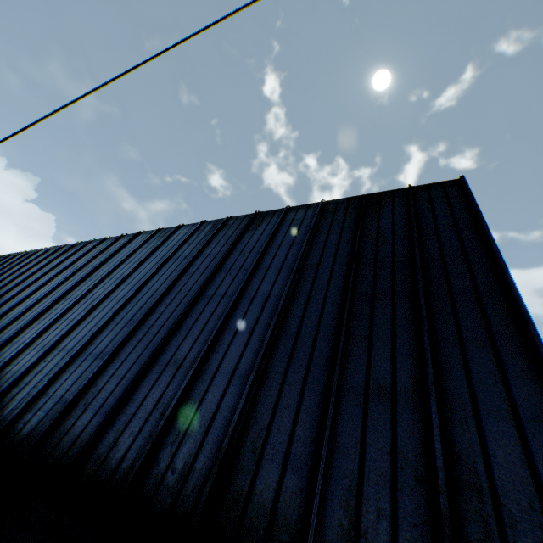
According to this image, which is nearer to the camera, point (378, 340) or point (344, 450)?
point (344, 450)

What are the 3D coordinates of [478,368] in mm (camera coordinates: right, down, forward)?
(3082, 1449, 4051)

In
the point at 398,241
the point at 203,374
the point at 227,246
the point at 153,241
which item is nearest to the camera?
the point at 203,374

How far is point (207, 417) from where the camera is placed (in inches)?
191

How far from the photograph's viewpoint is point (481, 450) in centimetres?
332

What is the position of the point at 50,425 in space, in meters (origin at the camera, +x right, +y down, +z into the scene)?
(-4.73, 3.29, 5.80)

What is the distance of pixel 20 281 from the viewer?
1459 cm

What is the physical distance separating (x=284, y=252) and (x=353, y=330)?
3730 mm

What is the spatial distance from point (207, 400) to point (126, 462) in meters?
1.61

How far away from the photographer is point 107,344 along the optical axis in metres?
7.65

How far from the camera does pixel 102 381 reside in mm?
6512

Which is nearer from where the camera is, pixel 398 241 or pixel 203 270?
pixel 398 241

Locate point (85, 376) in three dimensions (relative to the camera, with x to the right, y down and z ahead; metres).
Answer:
(-4.71, 2.65, 6.87)

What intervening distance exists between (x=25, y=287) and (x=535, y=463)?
18635 millimetres

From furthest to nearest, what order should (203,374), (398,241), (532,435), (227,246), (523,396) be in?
(227,246) → (398,241) → (203,374) → (523,396) → (532,435)

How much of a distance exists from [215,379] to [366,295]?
3620mm

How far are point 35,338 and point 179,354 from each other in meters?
6.43

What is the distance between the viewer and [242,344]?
19.6ft

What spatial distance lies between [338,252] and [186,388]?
5004 mm

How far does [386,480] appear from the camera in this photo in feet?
11.1

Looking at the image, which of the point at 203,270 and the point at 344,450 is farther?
the point at 203,270

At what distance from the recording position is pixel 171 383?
5.77 meters

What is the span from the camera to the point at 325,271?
7.00 m
